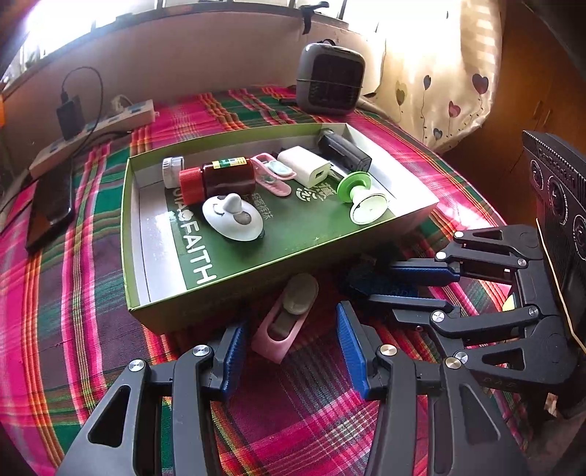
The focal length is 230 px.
The white charger width? I need it in cm. Answer in a sentence.
A gripper closing on the white charger needs an opening of about 4.8 cm.
which is deeper the gray heater or the green spool
Answer in a sentence.
In terms of distance to the camera, between the gray heater and the green spool the larger belongs to the gray heater.
Depth of the white charger from the viewer? I need it in cm. Answer in a sentence.
The distance between the lens and the white charger is 18.5 cm.
Give an estimate of the distance between the green spool at pixel [361, 200] and the black case at pixel [342, 152]. I need it in cm. Answer in a sentence.
The distance of the green spool from the black case is about 8.3 cm.
Quick one: the white knob lid or the black case, which is farther out from the camera? Answer in a sentence.
Between the black case and the white knob lid, the object deeper in the scene is the black case.
how far away is the red-capped bottle from the camera in this shot
I need it in cm. Answer in a sentence.
In this image, the depth of the red-capped bottle is roughly 15.1 cm.
